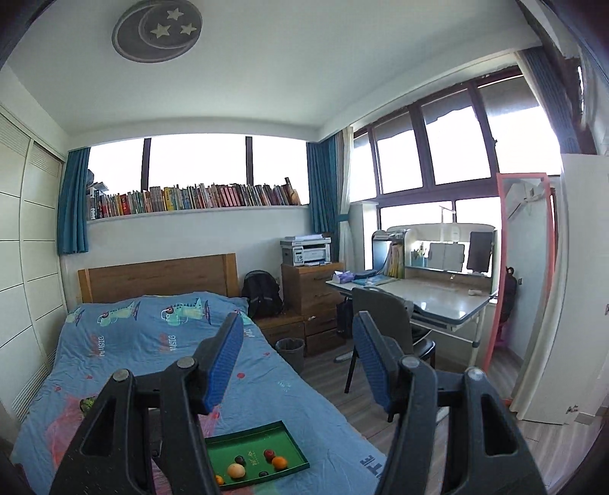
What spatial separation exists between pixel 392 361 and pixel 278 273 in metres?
2.24

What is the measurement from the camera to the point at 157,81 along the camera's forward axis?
42.31 inches

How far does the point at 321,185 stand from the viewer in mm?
2387

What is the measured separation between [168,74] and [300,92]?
41.28 inches

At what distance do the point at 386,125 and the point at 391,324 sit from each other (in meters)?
1.91

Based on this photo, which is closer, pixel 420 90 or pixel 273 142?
pixel 420 90

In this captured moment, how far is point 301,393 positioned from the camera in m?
0.86

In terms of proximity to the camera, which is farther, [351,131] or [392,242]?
[351,131]

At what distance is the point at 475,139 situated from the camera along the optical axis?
1.19m

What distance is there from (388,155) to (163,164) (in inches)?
87.29

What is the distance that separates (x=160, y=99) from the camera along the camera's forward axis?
131.5cm

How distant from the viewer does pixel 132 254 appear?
5.538 ft

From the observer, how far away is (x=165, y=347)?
1.22 meters

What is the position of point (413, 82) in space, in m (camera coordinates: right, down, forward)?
(0.815, -1.212, 1.154)

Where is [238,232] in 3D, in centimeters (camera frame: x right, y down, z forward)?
(-53.9, -20.9, 211.5)

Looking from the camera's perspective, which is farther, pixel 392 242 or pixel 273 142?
pixel 273 142

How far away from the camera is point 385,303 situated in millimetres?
1106

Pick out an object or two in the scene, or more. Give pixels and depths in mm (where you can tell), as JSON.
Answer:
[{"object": "wooden headboard", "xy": [160, 276], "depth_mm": 1770}, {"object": "desk", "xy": [430, 301], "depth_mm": 1120}, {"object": "green tray", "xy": [255, 444], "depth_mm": 577}, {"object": "bed", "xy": [160, 343], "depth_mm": 1224}, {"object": "pale larger fruit", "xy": [236, 471]}]
